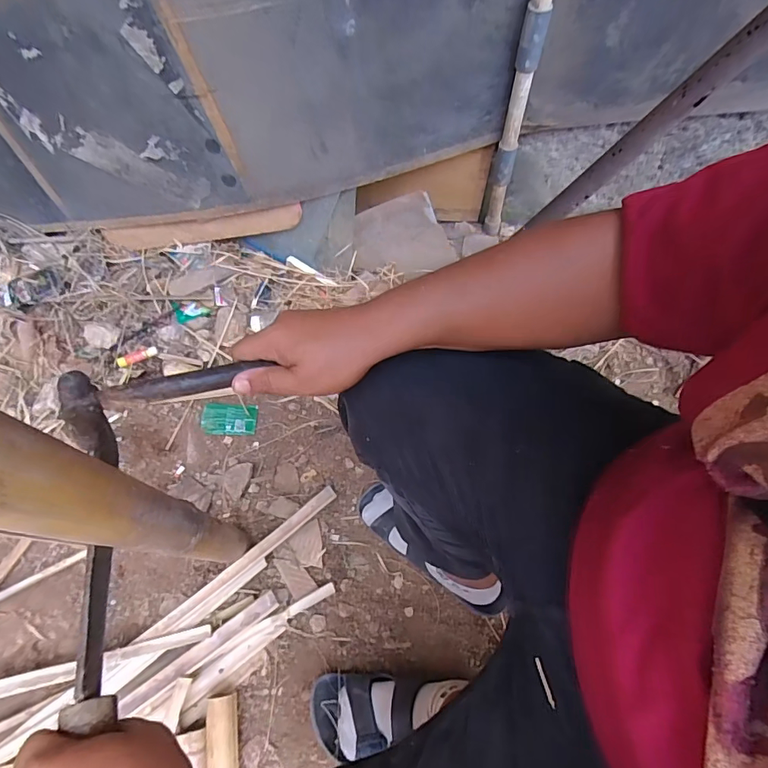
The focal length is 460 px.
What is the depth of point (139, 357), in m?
0.883
